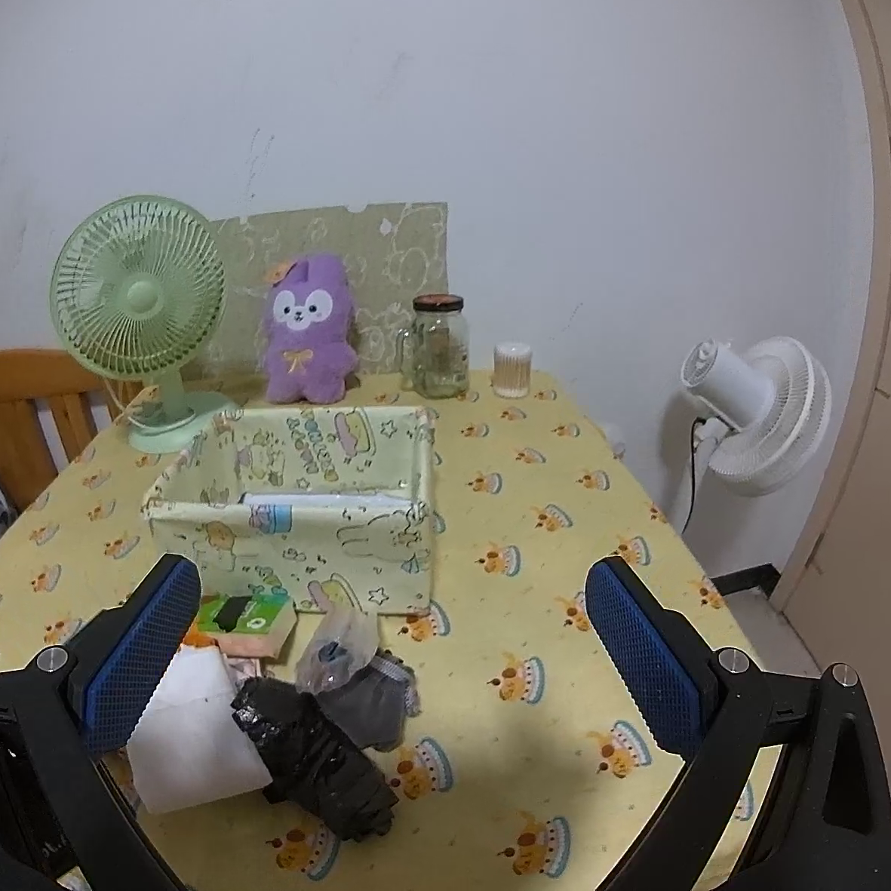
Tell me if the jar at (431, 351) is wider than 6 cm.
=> yes
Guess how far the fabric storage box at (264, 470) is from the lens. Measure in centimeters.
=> 43
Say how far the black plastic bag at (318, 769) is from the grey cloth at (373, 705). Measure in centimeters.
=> 5
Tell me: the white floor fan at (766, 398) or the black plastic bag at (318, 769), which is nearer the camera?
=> black plastic bag
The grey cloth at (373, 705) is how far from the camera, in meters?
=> 0.22
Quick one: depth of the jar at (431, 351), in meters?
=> 0.64
